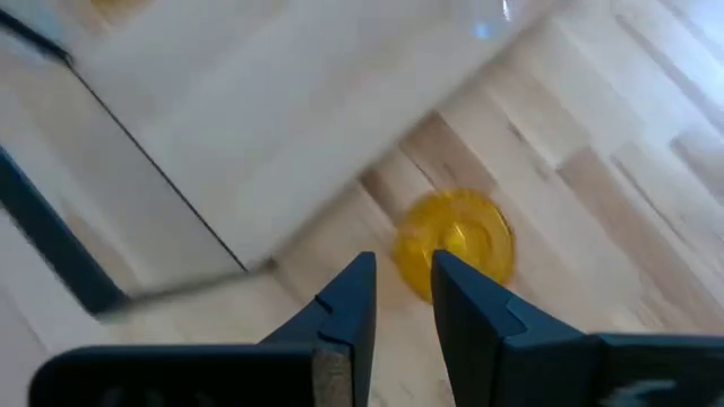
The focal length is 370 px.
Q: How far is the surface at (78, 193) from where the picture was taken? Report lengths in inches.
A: That's 11.5 in.
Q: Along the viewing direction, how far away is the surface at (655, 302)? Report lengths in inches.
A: About 11.5 in.
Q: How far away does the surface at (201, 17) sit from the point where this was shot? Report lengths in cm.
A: About 26.5 cm.
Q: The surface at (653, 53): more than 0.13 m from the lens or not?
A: Yes
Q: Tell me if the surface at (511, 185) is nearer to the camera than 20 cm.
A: No
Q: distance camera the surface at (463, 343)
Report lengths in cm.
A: It's roughly 7.8 cm from the lens.
